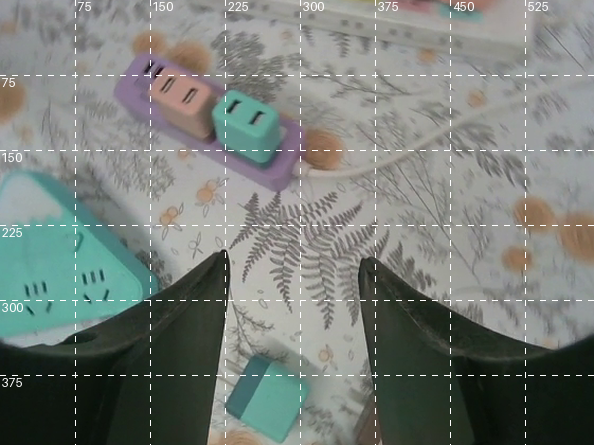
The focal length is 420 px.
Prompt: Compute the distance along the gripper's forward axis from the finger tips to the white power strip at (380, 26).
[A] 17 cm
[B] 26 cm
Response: [B]

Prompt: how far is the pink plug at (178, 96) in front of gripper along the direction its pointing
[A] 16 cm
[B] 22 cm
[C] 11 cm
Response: [A]

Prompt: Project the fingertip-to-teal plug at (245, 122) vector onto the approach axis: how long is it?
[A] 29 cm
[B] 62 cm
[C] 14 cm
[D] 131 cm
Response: [C]

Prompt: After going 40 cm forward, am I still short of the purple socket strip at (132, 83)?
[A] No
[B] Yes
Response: [A]

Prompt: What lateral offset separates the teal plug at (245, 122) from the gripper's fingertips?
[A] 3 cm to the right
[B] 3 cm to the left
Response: [B]

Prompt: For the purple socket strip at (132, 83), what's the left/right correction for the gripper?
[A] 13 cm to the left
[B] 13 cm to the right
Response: [A]

